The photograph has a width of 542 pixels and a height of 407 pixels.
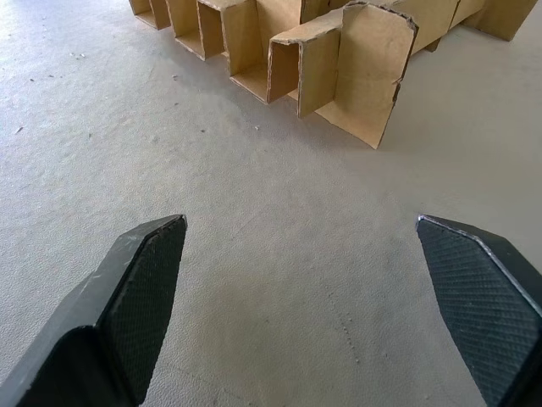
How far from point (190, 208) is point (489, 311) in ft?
0.322

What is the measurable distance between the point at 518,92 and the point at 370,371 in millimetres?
175

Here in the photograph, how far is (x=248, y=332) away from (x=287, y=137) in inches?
3.53

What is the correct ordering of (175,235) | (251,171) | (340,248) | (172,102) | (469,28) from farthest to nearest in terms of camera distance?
(469,28)
(172,102)
(251,171)
(340,248)
(175,235)

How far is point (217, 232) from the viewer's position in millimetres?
120

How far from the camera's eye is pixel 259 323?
0.329 ft

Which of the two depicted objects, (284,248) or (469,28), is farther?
(469,28)

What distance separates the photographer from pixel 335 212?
0.126 meters

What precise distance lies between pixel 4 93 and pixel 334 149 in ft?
0.563

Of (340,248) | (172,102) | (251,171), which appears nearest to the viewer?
(340,248)

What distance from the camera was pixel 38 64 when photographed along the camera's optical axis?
191mm

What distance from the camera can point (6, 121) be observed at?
156mm

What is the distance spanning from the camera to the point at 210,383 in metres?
0.090

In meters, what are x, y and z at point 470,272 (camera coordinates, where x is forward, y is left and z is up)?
(0.076, -0.045, -0.016)

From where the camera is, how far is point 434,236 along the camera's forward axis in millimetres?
92

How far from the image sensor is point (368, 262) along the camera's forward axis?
113mm

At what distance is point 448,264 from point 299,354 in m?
0.047

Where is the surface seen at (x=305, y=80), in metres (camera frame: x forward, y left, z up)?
(0.137, -0.014, 0.051)

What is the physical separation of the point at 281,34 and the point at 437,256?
104mm

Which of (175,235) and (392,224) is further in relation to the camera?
(392,224)

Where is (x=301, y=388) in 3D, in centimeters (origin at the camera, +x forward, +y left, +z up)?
(9.0, -0.8, -5.0)

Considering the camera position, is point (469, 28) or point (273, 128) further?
point (469, 28)

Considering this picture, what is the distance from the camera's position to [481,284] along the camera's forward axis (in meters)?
0.071
